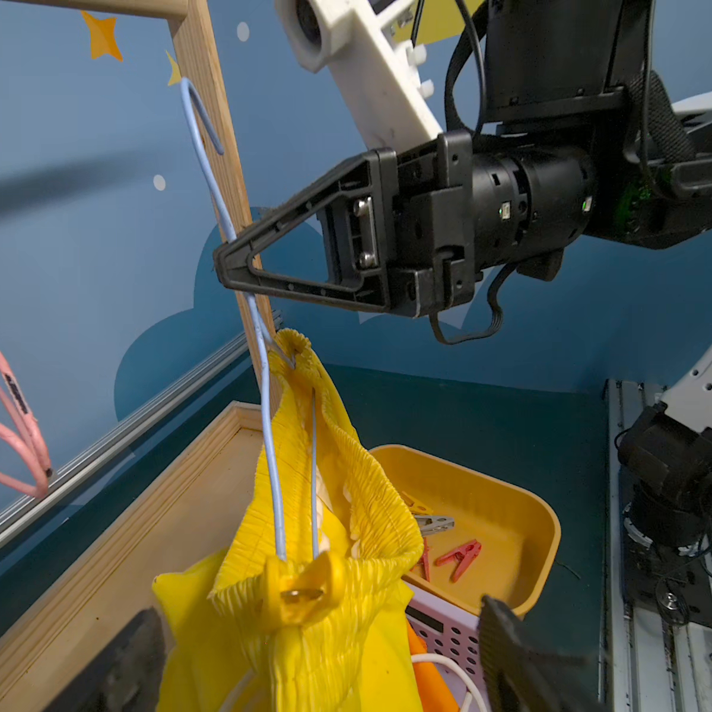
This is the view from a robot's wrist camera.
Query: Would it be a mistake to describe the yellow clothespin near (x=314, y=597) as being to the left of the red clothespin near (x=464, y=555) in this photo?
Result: no
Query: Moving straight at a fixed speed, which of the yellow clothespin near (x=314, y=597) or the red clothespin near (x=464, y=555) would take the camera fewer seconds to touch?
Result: the yellow clothespin
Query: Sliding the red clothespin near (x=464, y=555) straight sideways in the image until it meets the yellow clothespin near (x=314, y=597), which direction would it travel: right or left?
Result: left
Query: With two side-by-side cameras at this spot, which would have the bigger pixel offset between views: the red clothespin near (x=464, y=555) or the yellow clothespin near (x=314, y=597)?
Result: the yellow clothespin
